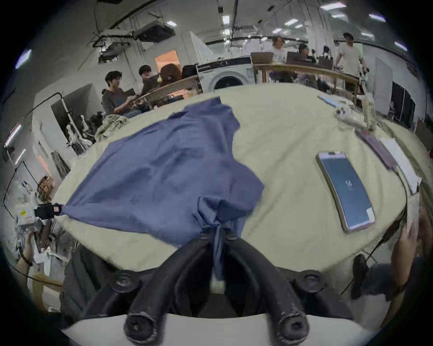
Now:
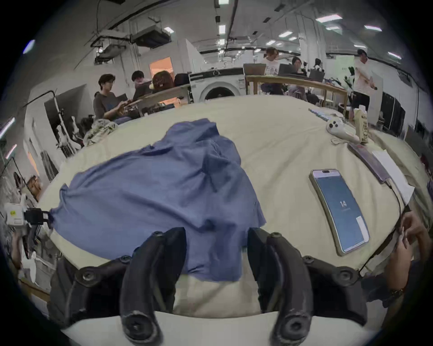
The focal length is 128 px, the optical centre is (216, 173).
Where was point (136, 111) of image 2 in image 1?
[146, 104]
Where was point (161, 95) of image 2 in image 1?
[170, 87]
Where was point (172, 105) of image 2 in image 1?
[181, 97]
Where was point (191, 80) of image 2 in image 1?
[198, 71]
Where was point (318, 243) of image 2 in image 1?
[324, 220]
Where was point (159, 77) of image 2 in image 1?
[166, 70]
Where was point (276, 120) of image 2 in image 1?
[284, 106]
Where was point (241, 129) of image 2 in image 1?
[250, 115]
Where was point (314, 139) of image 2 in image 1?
[322, 124]
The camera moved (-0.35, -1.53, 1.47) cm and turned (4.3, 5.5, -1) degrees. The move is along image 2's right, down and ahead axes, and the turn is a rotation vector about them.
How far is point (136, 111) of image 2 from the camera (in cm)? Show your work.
Same point in image 1: (146, 104)
Lens distortion: too large to triangulate
Depth ≈ 152.0 cm
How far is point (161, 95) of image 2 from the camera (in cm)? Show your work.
Same point in image 1: (170, 87)
Lens distortion: too large to triangulate
Depth ≈ 123.8 cm
